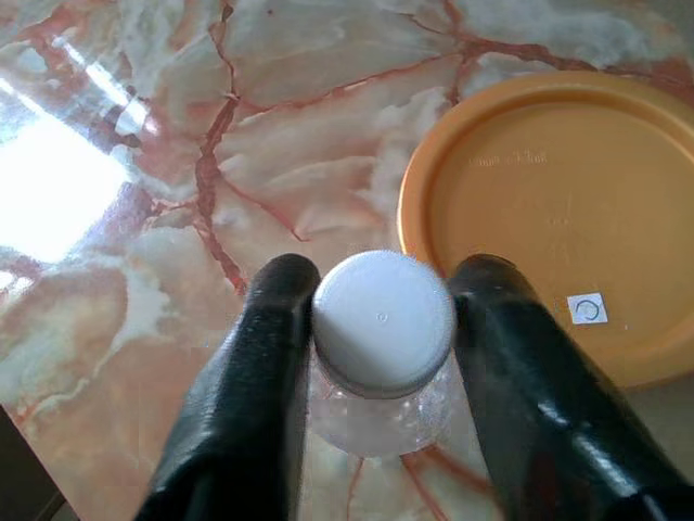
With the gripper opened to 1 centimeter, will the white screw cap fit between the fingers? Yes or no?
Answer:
no
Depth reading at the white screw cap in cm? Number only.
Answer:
8.5
